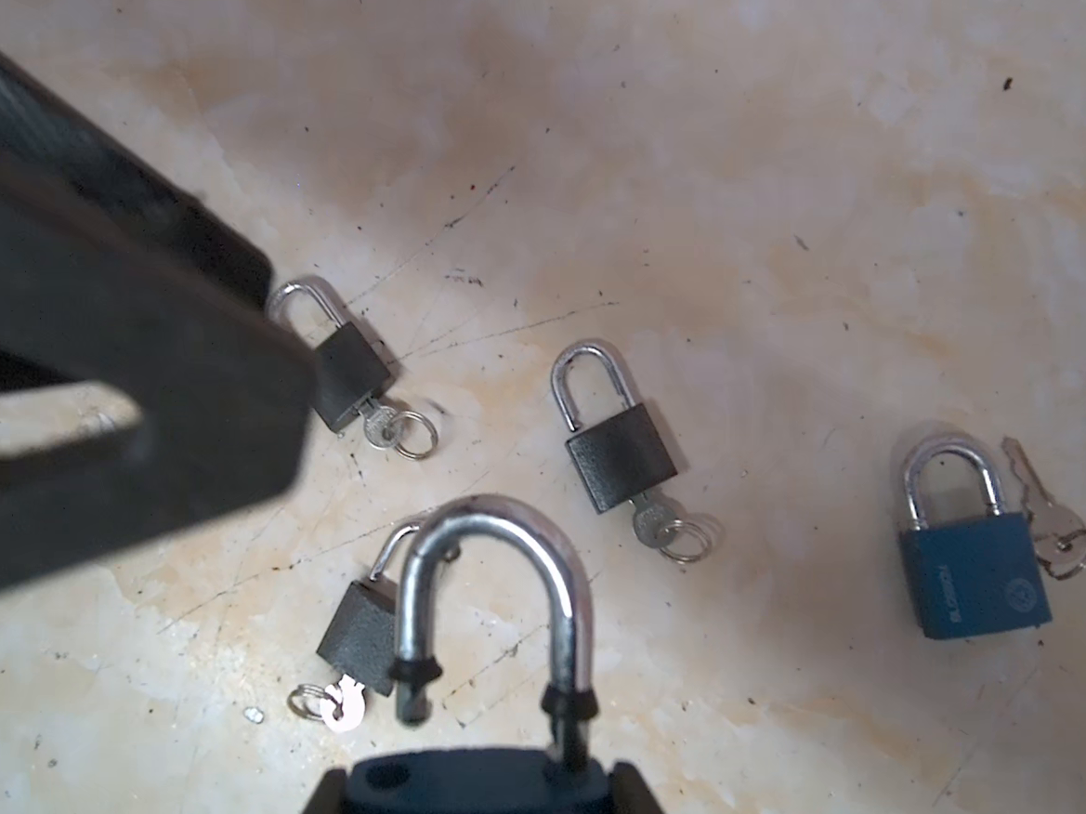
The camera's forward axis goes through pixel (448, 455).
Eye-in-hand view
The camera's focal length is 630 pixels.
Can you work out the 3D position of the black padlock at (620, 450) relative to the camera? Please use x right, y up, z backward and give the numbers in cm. (5.5, 0.2, -22.5)
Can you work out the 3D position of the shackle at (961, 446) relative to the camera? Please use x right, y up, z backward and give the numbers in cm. (17.5, 0.3, -22.3)
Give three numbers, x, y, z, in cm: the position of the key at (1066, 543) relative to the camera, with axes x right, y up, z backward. (20.6, -2.8, -21.5)
